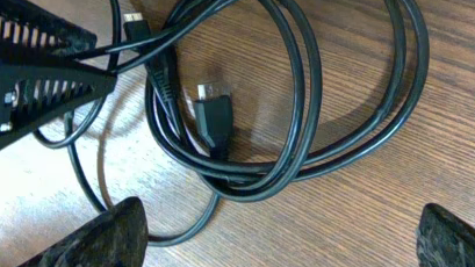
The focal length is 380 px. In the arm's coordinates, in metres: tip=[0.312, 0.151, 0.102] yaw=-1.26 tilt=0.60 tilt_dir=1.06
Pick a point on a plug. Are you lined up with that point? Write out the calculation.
Plug: pixel (211, 106)
Spot straight below the gripper: (377, 154)
Offset right in the picture ≈ -0.095 m
Offset up in the picture ≈ 0.023 m
Picture right, in the arm's axes = (cos(yaw), sin(yaw)) = (cos(-1.26), sin(-1.26)) = (0.306, -0.952)
Picture up, in the arm's axes = (-sin(yaw), cos(yaw)) = (0.952, 0.306)
Move = offset right × picture right + offset up × picture up = -0.095 × (0.306, -0.952) + 0.023 × (0.952, 0.306) = (-0.007, 0.097) m
New position = tip + move = (0.312, 0.151) + (-0.007, 0.097) = (0.305, 0.248) m
Distance to move = √((-0.007)² + 0.097²) = 0.097 m
Lined up (within 0.02 m)? 0.097 ≥ 0.02, so no
